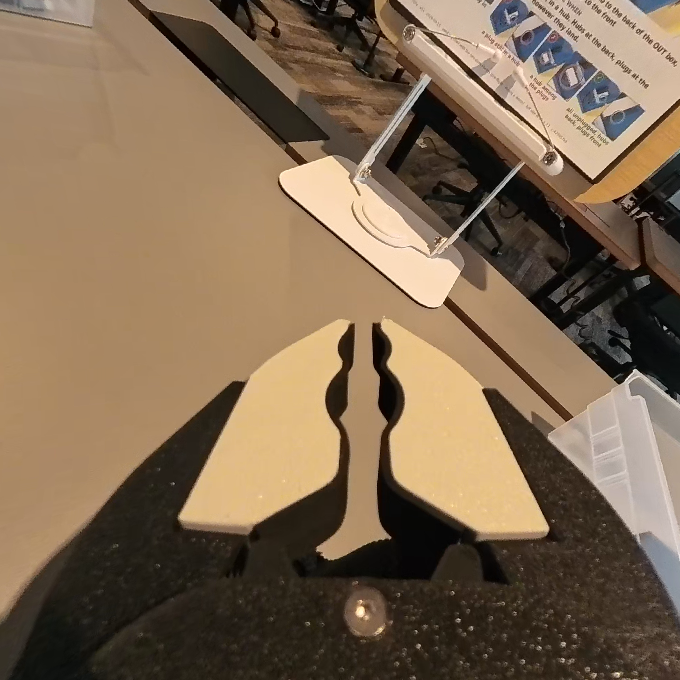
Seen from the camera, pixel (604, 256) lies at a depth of 326.4 cm.
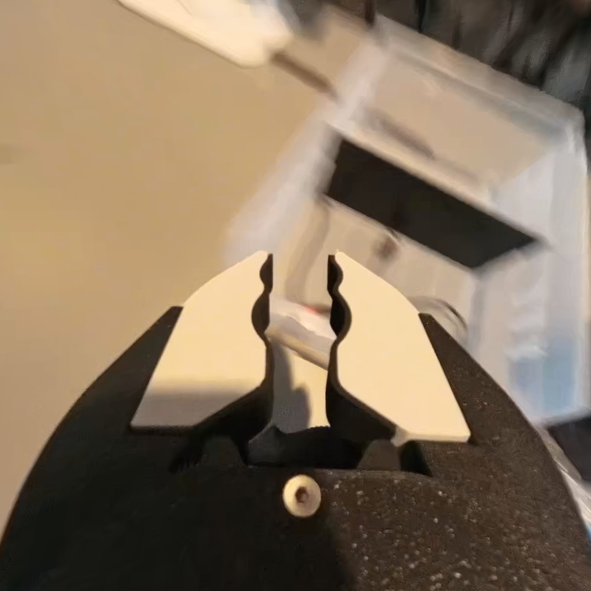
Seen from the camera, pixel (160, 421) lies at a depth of 6.6 cm.
